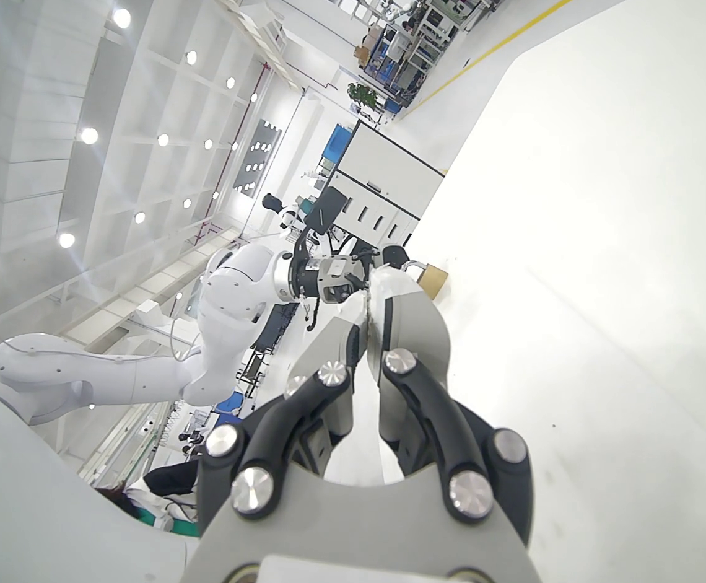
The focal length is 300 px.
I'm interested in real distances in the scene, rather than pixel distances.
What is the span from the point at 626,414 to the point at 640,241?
0.115m

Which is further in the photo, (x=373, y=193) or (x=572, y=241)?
(x=373, y=193)

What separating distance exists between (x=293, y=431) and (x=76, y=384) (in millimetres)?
599

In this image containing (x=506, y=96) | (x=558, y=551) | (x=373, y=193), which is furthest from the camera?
(x=373, y=193)

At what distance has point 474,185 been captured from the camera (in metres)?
0.450

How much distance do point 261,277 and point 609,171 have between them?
15.62 inches

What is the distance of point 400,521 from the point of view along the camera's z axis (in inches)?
2.06

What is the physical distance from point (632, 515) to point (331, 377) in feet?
0.560

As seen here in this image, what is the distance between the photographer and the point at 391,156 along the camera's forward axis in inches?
79.18

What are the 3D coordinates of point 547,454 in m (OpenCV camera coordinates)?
(0.123, 0.103, 0.184)

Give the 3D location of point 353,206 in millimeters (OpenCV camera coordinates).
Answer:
(12, -601, 2094)

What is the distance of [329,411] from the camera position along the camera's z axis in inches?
3.21

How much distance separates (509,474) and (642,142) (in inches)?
11.42

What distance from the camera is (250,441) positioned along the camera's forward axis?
0.072 m

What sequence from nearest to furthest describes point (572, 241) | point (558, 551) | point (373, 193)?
1. point (558, 551)
2. point (572, 241)
3. point (373, 193)

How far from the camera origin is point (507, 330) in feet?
0.862

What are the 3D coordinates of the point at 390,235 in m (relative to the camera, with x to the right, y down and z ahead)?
(0.287, -0.422, 2.212)

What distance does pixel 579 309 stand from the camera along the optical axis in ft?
0.688

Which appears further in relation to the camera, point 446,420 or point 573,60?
point 573,60

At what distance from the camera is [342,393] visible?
0.083 metres

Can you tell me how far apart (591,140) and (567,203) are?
0.219 feet

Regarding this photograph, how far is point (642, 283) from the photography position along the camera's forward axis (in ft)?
0.583

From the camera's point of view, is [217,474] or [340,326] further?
[340,326]
